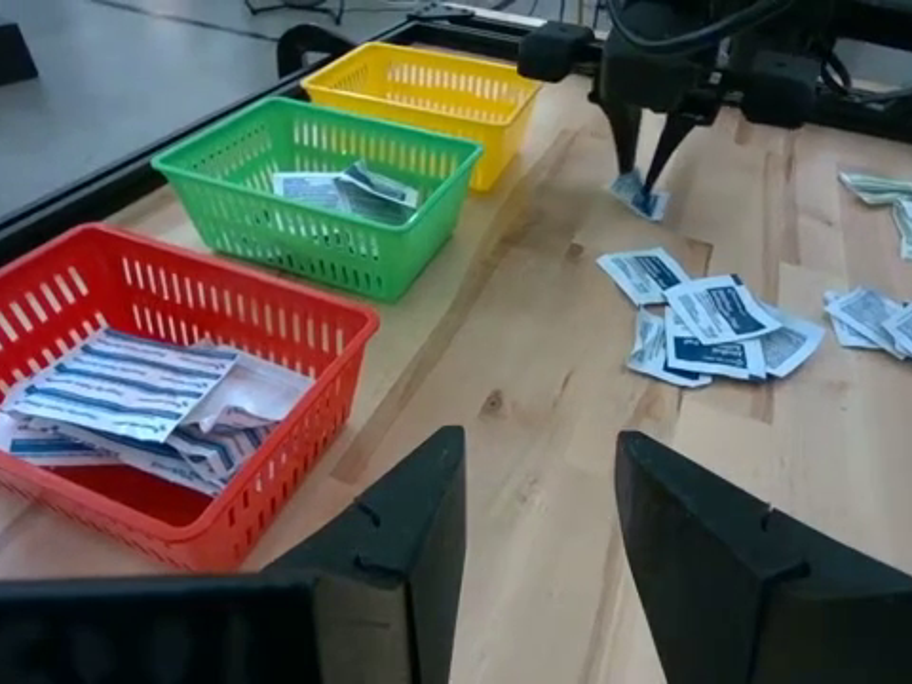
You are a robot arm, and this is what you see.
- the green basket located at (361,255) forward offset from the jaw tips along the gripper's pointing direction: 0.22 m.
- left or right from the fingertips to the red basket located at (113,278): Left.
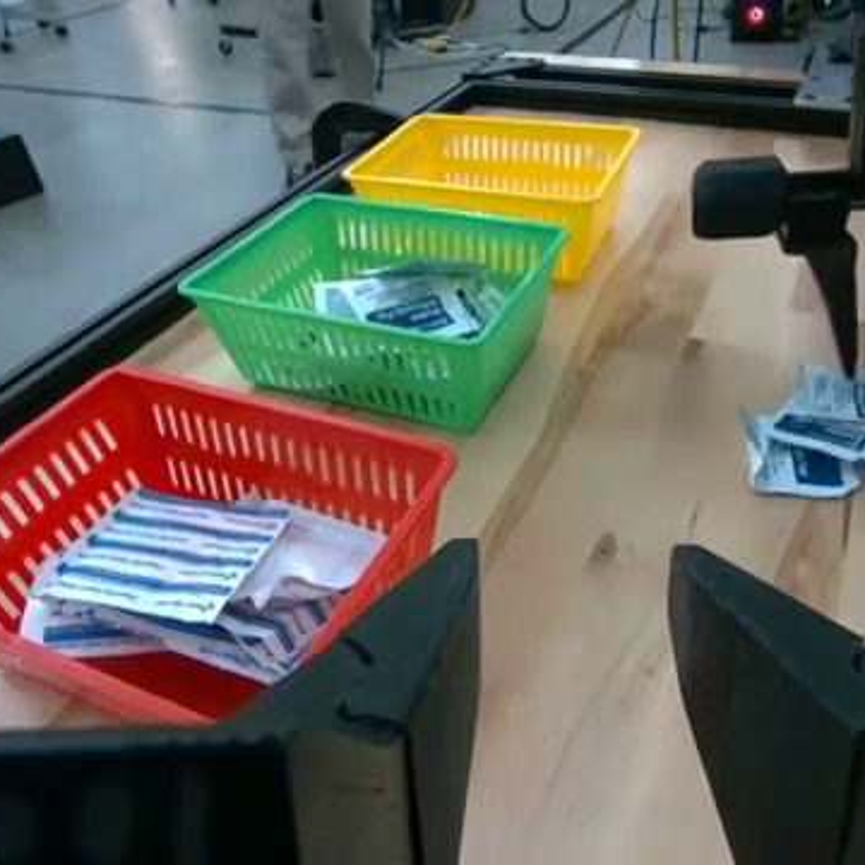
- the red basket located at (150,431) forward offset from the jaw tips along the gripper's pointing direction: 0.19 m.
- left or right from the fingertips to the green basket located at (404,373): Left.
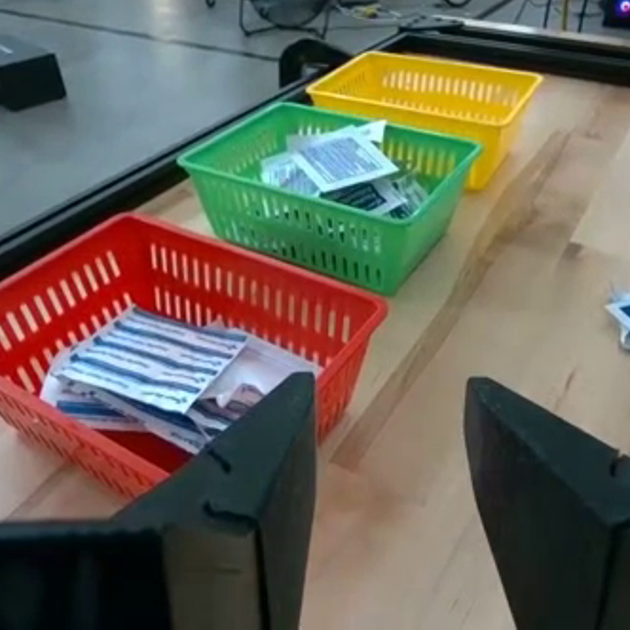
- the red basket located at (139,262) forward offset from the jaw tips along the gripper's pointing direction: 0.20 m.
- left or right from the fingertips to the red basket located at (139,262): Left.
